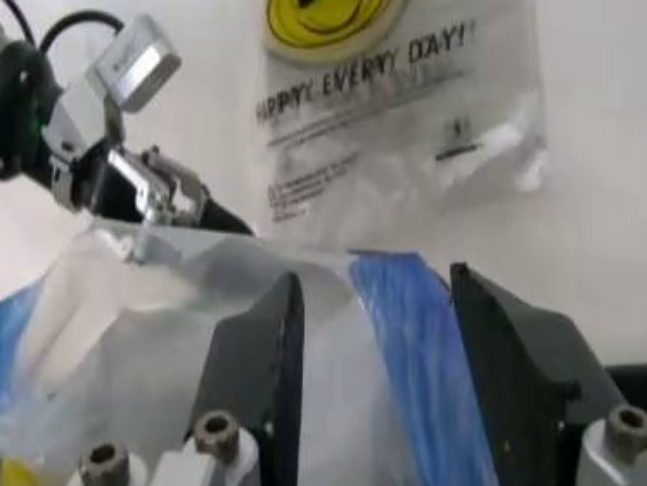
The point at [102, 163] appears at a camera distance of thirty-four centimetres.
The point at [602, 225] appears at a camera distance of fifty centimetres.
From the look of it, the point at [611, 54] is forty-six centimetres from the camera.
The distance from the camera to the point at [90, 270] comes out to twenty-eight centimetres.
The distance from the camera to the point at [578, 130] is forty-nine centimetres.
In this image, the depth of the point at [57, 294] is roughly twenty-nine centimetres.
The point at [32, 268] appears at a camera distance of eighty-six centimetres.
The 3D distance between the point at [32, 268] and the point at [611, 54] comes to eighty centimetres.
